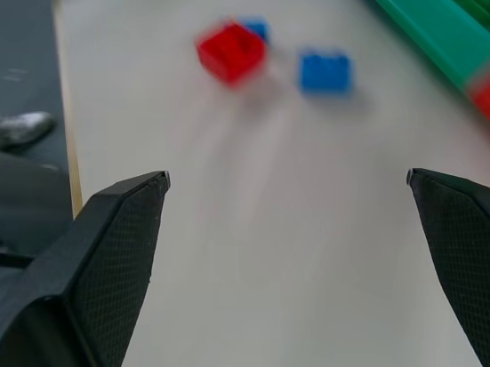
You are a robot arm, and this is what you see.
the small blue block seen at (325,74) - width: 1.3 inches.
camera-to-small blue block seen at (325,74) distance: 8.6 inches.
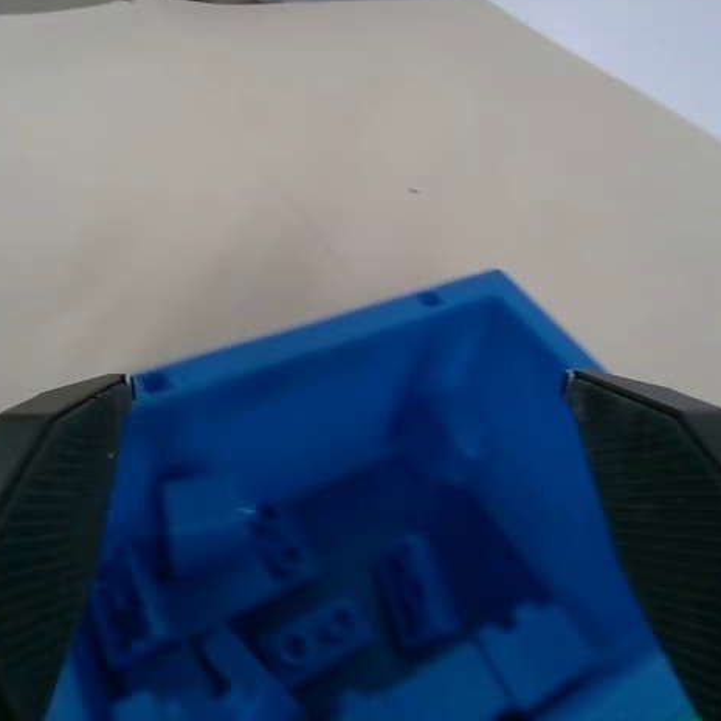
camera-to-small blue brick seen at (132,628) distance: 6.1 inches.
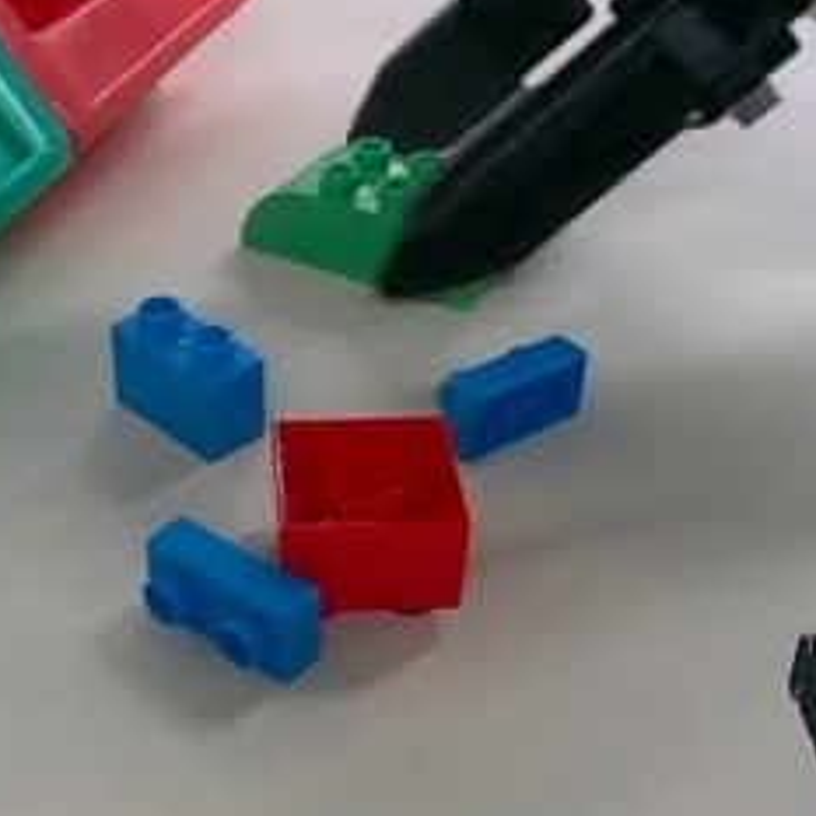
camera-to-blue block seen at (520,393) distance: 10.7 inches.
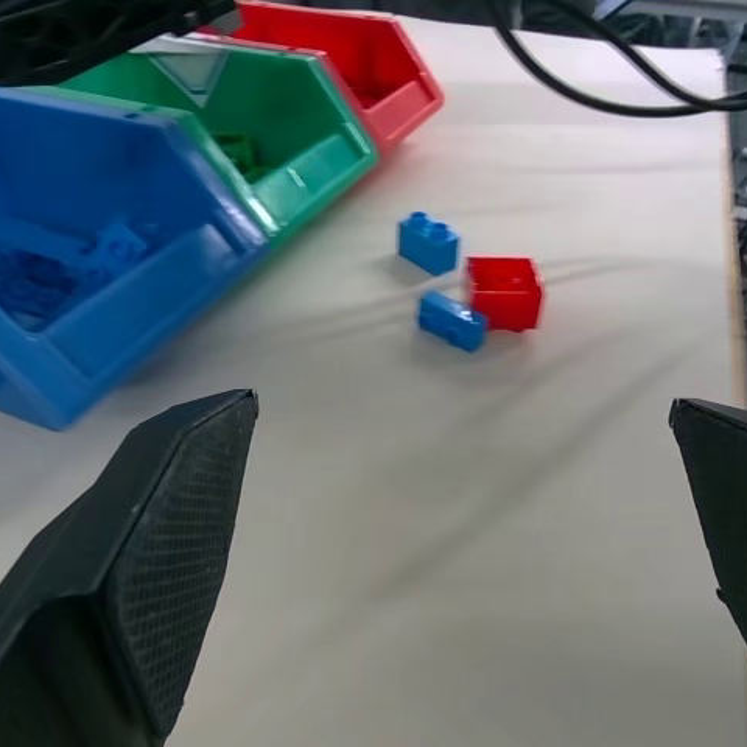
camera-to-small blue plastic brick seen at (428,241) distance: 12.1 inches.
